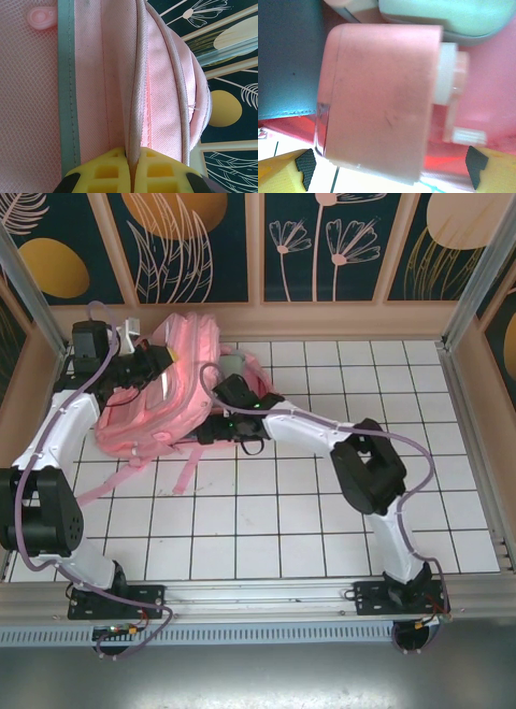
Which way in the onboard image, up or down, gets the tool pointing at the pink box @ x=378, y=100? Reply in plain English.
The answer is up.
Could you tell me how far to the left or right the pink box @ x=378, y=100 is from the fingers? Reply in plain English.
0.6 cm left to line up with the pink box @ x=378, y=100.
